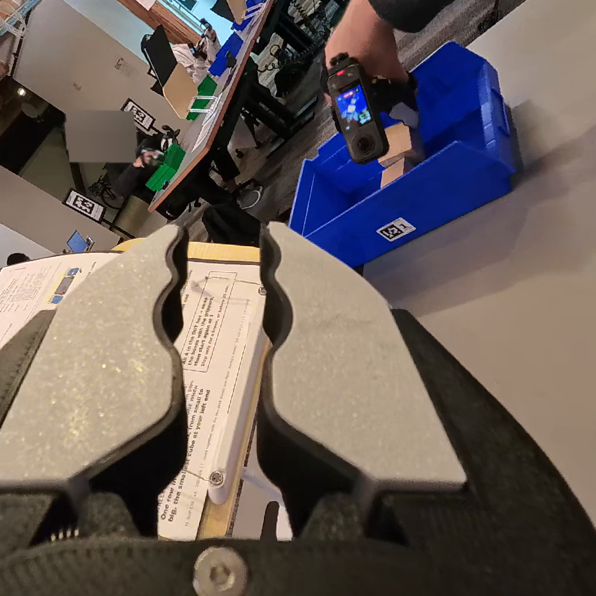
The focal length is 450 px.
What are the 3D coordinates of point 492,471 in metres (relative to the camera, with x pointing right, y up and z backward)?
(0.026, -0.024, -0.071)

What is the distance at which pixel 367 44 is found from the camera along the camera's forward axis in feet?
1.722

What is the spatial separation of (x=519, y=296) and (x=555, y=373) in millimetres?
85

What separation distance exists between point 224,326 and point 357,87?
0.318 meters

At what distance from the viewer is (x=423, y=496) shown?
0.219 ft

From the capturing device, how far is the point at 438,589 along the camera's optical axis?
0.176 ft

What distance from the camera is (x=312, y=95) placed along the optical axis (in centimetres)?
359.7

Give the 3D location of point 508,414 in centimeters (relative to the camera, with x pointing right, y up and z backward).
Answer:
(3.2, -1.8, -8.0)

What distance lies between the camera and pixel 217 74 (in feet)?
10.751

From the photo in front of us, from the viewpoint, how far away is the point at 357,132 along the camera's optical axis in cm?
53.9

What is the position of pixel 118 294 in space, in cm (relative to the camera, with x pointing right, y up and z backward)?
(-4.0, 0.2, -9.2)

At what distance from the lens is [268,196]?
3261 mm

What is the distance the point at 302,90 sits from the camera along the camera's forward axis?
3859 mm

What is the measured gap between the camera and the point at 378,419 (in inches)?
2.97
